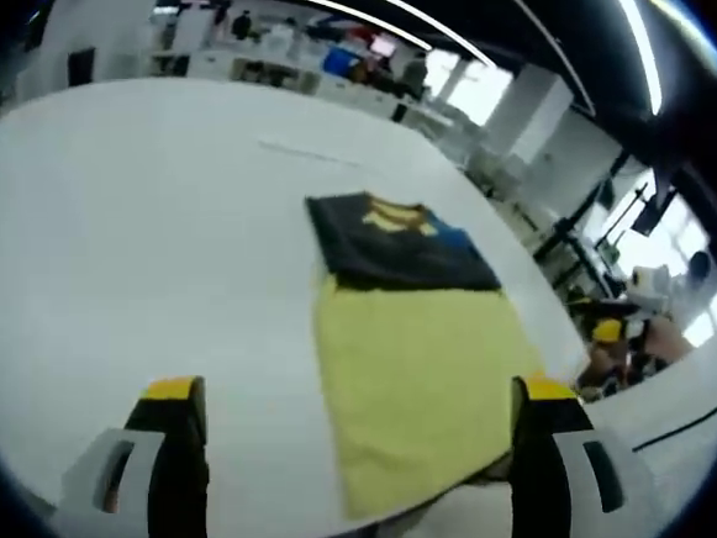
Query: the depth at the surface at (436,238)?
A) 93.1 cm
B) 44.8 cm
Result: B
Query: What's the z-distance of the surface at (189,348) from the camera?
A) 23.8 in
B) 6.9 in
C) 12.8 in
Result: B
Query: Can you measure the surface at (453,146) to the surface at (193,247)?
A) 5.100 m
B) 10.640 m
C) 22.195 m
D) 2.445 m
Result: D
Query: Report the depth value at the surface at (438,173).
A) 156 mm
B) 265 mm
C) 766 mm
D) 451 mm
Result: C
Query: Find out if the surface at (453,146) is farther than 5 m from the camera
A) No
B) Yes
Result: A
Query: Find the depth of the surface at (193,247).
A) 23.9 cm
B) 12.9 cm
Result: A
